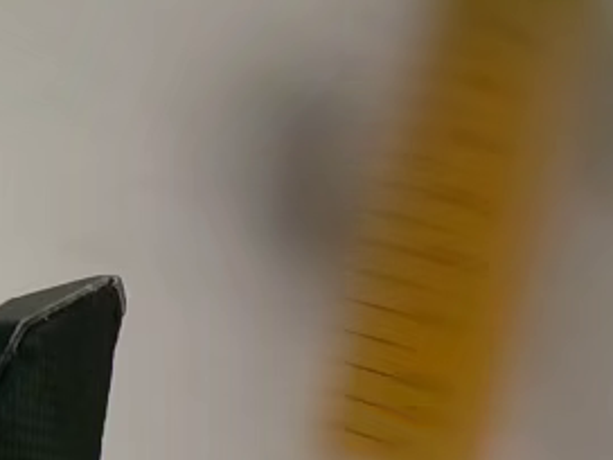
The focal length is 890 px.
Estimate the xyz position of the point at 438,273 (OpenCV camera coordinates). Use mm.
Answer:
(21, 7, 142)

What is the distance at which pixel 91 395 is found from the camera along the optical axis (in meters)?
0.093

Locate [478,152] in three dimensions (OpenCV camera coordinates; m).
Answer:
(0.028, -0.012, 0.142)

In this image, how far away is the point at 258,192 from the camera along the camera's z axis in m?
0.165

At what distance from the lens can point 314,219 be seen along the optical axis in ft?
0.530

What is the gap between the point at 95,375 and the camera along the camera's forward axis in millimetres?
95

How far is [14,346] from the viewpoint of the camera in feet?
0.247

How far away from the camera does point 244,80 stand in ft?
0.553

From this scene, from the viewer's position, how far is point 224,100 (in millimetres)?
169

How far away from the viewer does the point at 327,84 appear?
0.544 feet

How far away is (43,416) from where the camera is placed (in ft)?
0.258
